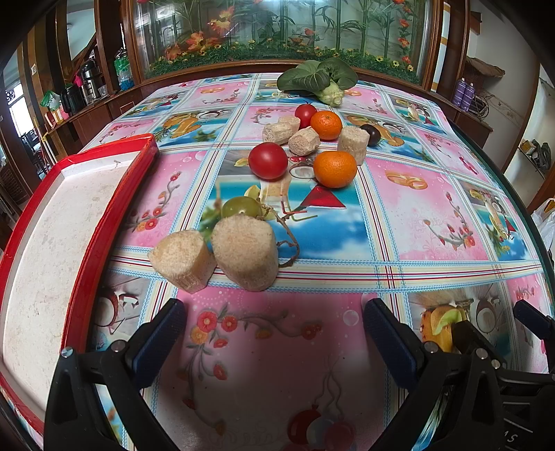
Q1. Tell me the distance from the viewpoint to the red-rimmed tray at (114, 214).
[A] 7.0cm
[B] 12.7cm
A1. B

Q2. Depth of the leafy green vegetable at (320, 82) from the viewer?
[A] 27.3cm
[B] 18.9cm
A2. A

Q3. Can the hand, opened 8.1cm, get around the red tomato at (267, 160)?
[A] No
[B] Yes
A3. B

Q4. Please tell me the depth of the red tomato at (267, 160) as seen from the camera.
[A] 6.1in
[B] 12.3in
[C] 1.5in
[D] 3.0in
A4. A

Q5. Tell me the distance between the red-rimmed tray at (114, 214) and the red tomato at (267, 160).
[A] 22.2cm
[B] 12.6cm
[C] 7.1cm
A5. B

